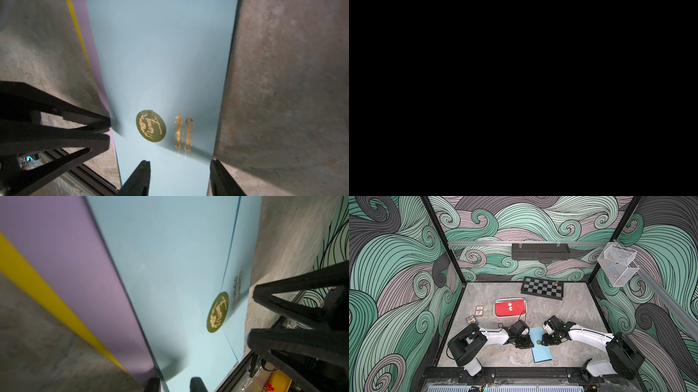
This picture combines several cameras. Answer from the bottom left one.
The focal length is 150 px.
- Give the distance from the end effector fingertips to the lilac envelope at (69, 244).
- 3.5 inches
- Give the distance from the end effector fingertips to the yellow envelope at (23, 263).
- 3.6 inches
